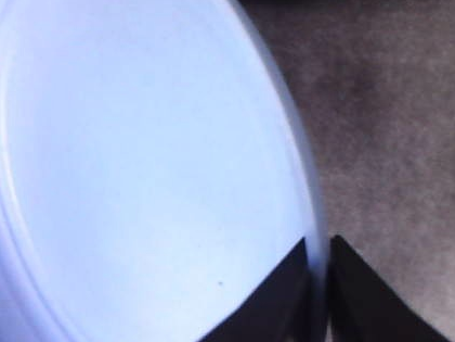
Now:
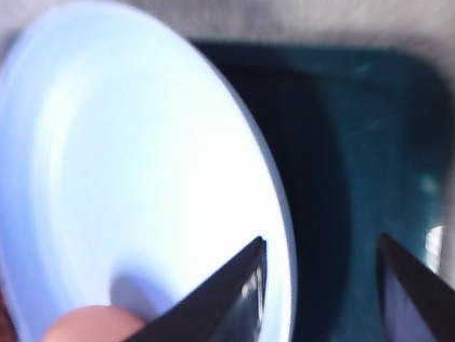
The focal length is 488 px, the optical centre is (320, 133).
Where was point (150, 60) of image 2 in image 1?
out of view
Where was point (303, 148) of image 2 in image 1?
out of view
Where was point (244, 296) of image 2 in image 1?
on the gripper
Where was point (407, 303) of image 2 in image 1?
on the gripper
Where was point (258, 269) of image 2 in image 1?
on the gripper
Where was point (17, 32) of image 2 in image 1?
out of view
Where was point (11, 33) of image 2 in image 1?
out of view
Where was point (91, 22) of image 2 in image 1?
out of view
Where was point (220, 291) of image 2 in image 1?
on the gripper
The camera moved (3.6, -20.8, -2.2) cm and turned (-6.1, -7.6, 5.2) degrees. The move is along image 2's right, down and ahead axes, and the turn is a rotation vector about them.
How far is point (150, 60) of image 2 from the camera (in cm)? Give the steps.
Same point in image 1: out of view, so can't triangulate
Depth by eye ≈ 20.8 cm
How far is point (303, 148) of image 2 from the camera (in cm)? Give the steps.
Same point in image 1: out of view, so can't triangulate
Depth by eye ≈ 18.8 cm
